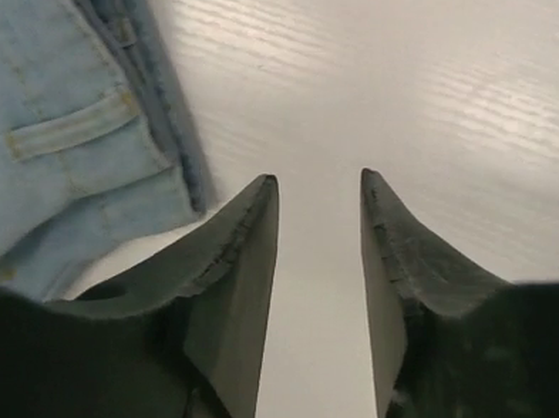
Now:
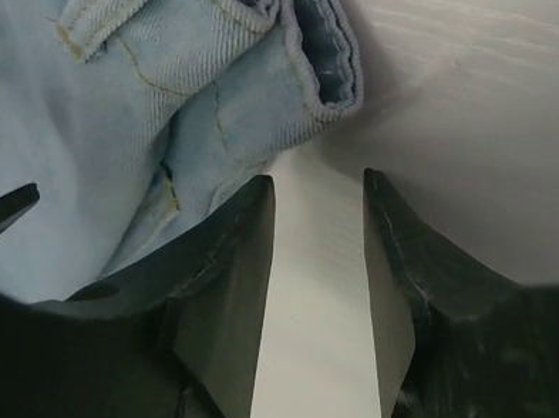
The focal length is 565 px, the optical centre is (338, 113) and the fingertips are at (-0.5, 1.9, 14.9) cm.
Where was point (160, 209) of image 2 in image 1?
out of view
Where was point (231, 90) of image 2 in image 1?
[116, 197]
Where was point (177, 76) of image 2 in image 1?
[99, 183]
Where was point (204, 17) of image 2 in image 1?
[135, 154]
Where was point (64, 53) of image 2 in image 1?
[2, 154]
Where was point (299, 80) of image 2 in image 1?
[179, 196]
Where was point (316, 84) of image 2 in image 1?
[189, 200]
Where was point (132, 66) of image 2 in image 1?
[61, 171]
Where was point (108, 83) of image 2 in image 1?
[30, 178]
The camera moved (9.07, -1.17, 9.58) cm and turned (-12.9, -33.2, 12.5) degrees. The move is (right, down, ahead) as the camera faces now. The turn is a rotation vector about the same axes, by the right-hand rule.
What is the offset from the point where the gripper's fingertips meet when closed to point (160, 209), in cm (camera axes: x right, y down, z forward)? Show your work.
Same point in image 1: out of view, so can't triangulate
Estimated depth ≈ 19.9 cm
Right of the camera = (x − centre x) × depth ÷ focal length = (160 − 338) × 19.9 ÷ 565 = -6.3 cm
Down from the camera = (y − centre y) × depth ÷ focal length = (209 − 113) × 19.9 ÷ 565 = 3.4 cm
Offset = (right, down, depth) − fingertips = (-6.3, 3.4, 19.9) − (-0.5, 1.9, 14.9) = (-5.8, 1.5, 5.0) cm
Between the fingers? no
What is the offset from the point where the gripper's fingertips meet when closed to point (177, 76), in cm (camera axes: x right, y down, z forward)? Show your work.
Same point in image 1: (99, 183)
Lens distortion: small
Corrected for the turn = (99, 183) rotated by (12.9, 33.2, -12.5) degrees = (445, 64)
Shift in x = 445 − 177 = 268 px
Pixels from centre = 445 − 338 = 107 px
Depth = (focal length × move right − pixels from centre × move ahead) ÷ shift = (565 × 9.07 − 107 × 9.58) ÷ 268 = (5124.55 − 1025.06) ÷ 268 = 4099.49 ÷ 268 = 15.3 cm
Right of the camera = (x − centre x) × depth ÷ focal length = (177 − 338) × 15.3 ÷ 565 = -4.4 cm
Down from the camera = (y − centre y) × depth ÷ focal length = (76 − 113) × 15.3 ÷ 565 = -1.0 cm
Offset = (right, down, depth) − fingertips = (-4.4, -1.0, 15.3) − (-0.5, 1.9, 14.9) = (-3.9, -2.9, 0.4) cm
Between the fingers? no
